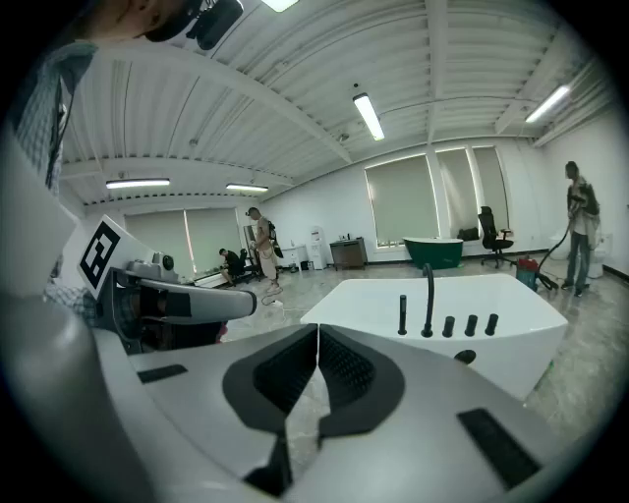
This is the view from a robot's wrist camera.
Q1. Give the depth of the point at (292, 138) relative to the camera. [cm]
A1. 231.9 centimeters

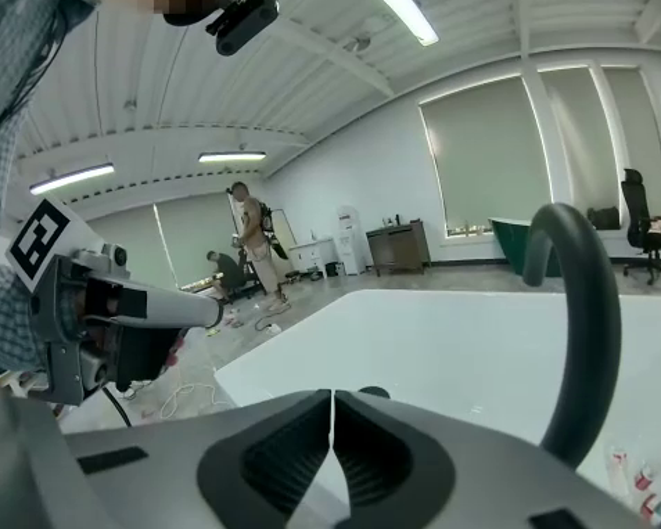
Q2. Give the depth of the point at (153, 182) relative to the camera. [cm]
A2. 339.0 centimeters

